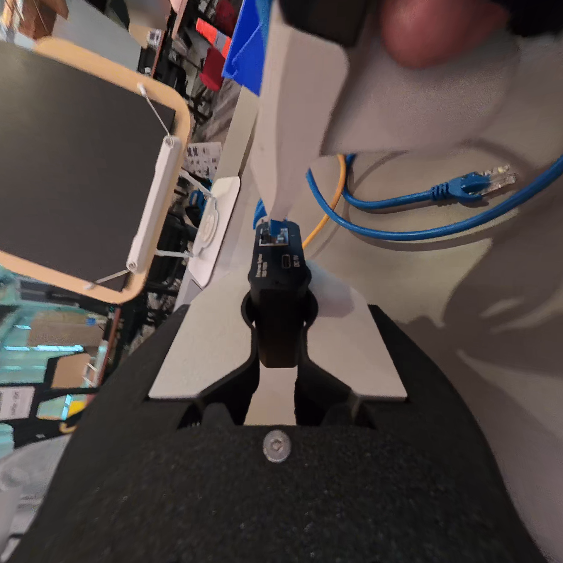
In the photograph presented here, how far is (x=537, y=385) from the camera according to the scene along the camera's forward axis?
0.361 feet

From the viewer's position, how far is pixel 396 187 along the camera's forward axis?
18.9 cm

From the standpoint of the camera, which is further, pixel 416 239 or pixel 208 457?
pixel 416 239

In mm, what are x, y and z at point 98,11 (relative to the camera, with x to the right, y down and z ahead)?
(-3740, -5524, 4840)

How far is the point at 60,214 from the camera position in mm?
356

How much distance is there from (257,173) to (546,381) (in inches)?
6.13

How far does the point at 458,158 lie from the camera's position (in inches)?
6.20

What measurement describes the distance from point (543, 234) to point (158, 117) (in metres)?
0.436

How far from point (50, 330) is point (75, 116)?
584.7cm

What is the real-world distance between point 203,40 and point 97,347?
228.07 inches

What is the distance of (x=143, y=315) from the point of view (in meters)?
2.710

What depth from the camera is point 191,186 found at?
3.809 meters

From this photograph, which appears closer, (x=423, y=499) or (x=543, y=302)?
(x=423, y=499)

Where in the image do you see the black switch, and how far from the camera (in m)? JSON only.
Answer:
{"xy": [279, 262], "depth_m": 0.092}

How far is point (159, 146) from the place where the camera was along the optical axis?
0.346 m

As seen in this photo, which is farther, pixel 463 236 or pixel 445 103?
pixel 463 236

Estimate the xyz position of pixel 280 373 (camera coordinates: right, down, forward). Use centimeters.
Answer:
(-0.1, 9.7, 24.9)

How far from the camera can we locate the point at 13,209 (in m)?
0.356
